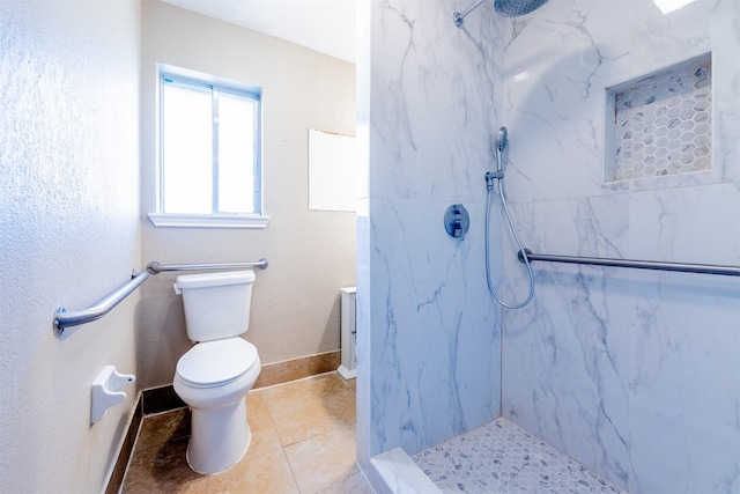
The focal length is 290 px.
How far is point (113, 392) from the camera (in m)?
0.936
